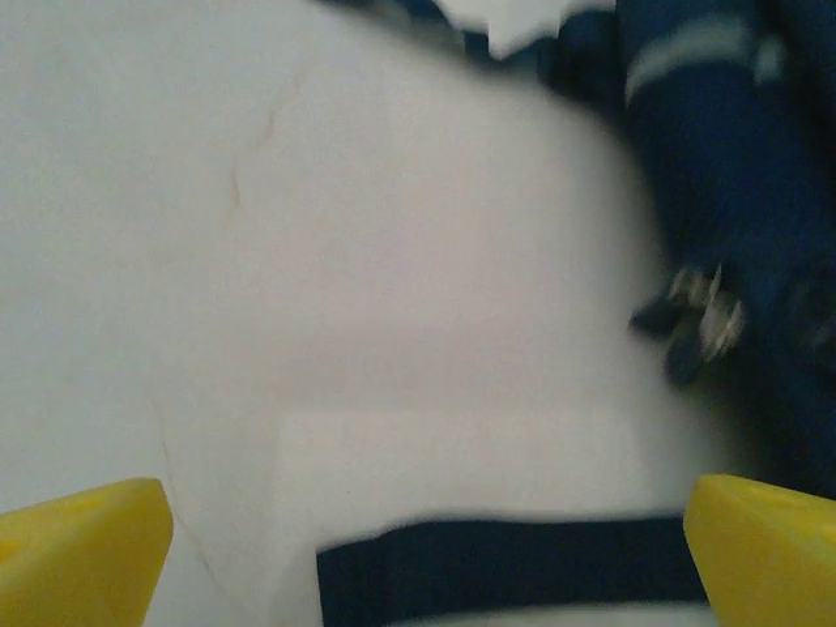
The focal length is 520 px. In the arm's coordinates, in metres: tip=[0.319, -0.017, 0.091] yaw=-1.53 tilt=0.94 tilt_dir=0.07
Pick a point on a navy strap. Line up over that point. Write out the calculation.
Navy strap: at (510, 568)
Going straight down, the gripper lands at: (436, 530)
Gap right in the image ~ 0.022 m
Gap up in the image ~ -0.011 m
Image right, in the arm's axes = (cos(yaw), sin(yaw)) = (cos(-1.53), sin(-1.53)) = (0.041, -0.999)
Image up, in the arm's axes = (-sin(yaw), cos(yaw)) = (0.999, 0.041)
Move = gap right * image right + gap up * image up = 0.022 * (0.041, -0.999) + (-0.011) * (0.999, 0.041) = (-0.010, -0.022) m
Goal = tip + move = (0.319, -0.017) + (-0.010, -0.022) = (0.309, -0.039) m
Length of the move = sqrt((-0.010)**2 + (-0.022)**2) = 0.024 m
Lined up before the move (within 0.02 m)? 0.024 >= 0.02, so no
